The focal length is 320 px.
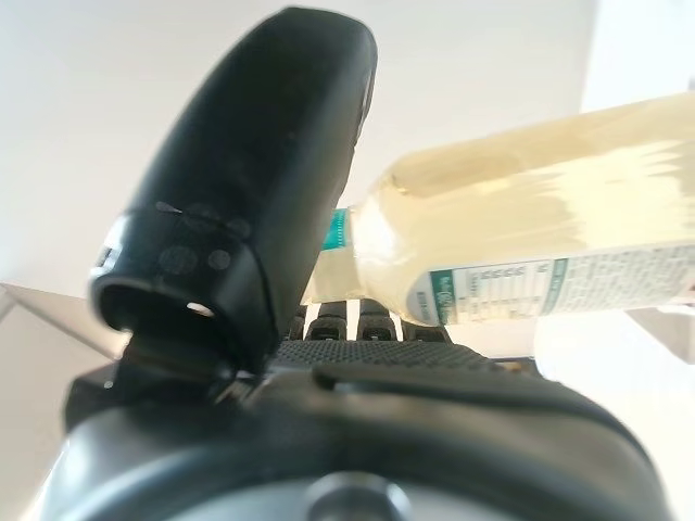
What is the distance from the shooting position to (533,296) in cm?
9.0

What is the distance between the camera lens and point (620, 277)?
0.273ft

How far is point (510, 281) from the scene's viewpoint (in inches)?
3.41

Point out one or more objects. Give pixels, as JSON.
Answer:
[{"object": "bottle", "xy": [521, 249]}]

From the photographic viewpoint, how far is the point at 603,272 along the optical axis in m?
0.083

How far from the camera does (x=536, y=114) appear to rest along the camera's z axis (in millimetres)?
248

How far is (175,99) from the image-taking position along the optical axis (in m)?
0.278
